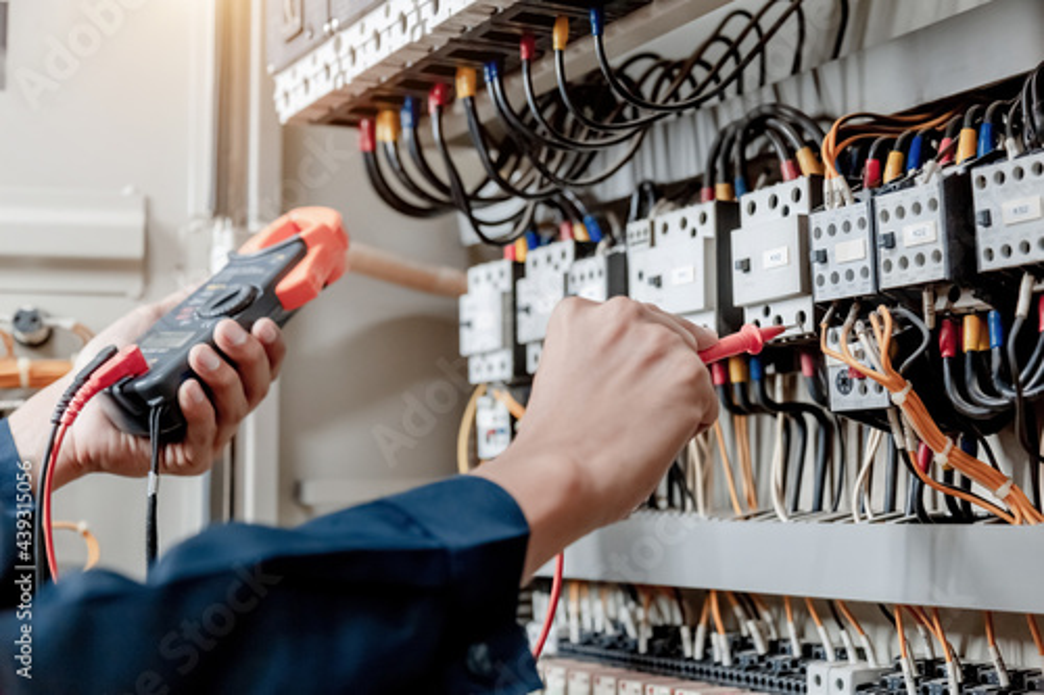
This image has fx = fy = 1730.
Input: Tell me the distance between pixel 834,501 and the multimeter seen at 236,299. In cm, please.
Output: 38.5 cm
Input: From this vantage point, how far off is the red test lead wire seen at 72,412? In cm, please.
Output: 90.6 cm
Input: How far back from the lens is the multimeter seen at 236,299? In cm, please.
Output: 103.2 cm
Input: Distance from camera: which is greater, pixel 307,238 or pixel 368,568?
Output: Pixel 307,238
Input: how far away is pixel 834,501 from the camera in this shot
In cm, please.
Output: 107.1 cm
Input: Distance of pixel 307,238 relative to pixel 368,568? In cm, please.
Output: 46.1 cm
